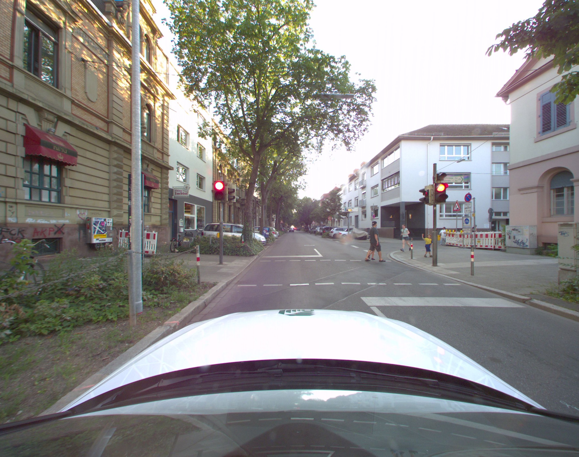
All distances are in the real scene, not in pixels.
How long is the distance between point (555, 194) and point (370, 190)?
21.1m

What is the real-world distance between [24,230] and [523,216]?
20.3 meters

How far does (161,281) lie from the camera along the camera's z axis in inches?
188

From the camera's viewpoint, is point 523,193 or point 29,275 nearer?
point 29,275

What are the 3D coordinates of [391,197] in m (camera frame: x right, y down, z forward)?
(11.47, -3.40, 25.25)

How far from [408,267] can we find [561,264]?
13.2 feet

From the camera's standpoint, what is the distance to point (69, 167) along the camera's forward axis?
26.4 ft

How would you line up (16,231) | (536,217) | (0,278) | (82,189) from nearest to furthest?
(0,278) → (16,231) → (82,189) → (536,217)

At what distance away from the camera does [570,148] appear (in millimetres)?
9113

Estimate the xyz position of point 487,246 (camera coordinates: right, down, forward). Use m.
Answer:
(11.85, 1.14, 13.20)

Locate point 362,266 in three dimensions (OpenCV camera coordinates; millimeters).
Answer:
(2669, 1487, 8357)

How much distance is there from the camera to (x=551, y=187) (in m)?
10.1

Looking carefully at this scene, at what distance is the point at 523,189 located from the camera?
10.9 m

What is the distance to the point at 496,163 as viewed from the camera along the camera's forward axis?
23.3 m

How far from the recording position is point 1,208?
616cm

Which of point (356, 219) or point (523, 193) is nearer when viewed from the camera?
point (523, 193)

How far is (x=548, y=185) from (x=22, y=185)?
20619 mm

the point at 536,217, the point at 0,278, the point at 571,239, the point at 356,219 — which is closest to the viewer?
the point at 0,278

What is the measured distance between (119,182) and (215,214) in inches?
514

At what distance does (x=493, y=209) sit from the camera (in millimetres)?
21034

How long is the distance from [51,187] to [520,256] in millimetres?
18940

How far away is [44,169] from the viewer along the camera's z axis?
727 cm

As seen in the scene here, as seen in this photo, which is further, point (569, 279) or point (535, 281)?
point (535, 281)
